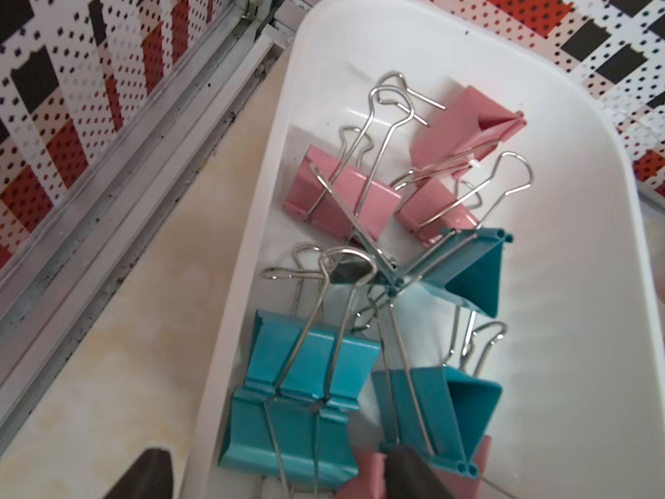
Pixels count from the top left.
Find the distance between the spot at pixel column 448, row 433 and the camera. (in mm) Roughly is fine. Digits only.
148
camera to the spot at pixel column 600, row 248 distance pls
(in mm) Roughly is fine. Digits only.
193
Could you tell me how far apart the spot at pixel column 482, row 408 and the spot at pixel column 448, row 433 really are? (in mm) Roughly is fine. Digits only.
15
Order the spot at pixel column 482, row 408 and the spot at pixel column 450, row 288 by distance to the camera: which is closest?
spot at pixel column 482, row 408
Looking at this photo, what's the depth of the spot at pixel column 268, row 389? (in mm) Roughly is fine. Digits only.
157
